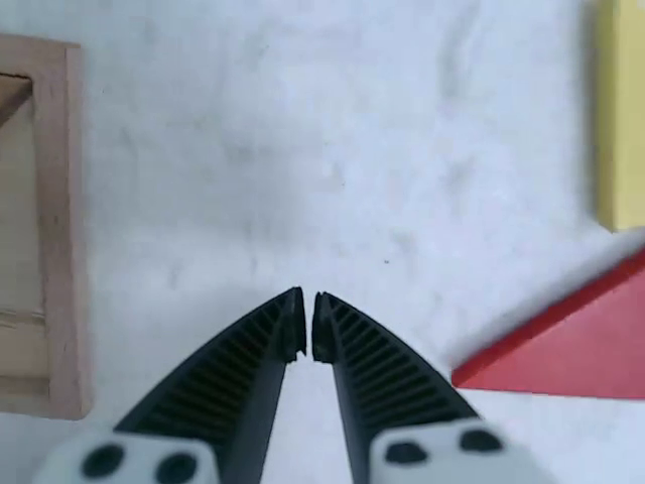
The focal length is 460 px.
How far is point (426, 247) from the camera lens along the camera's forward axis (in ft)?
0.476

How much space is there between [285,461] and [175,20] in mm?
158

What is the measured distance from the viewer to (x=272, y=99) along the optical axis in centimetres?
13.4

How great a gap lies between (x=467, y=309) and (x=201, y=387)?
0.093m

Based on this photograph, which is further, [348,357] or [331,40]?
[331,40]

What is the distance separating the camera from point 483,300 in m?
0.150

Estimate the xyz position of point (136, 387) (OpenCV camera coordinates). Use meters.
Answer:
(-0.066, 0.056, 0.169)

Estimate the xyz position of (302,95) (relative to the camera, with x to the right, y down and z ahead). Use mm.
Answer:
(-4, -41, 133)

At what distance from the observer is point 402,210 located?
0.142m

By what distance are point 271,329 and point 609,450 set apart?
141mm

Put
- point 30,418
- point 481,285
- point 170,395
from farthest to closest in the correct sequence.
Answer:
point 30,418, point 481,285, point 170,395

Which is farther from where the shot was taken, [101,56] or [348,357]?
[101,56]

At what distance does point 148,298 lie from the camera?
0.516ft

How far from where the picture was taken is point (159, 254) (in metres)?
0.152

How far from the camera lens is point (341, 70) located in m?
0.130

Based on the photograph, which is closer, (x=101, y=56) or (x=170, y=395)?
(x=170, y=395)

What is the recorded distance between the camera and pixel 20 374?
0.168 meters

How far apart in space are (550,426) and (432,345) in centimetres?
5.4

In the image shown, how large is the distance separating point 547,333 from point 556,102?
2.84 inches

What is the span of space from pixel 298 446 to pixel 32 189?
0.129 m

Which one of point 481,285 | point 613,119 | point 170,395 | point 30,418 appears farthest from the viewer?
point 30,418

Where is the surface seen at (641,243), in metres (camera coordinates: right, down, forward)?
(0.099, 0.002, 0.140)

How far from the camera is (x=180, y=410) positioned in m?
0.088
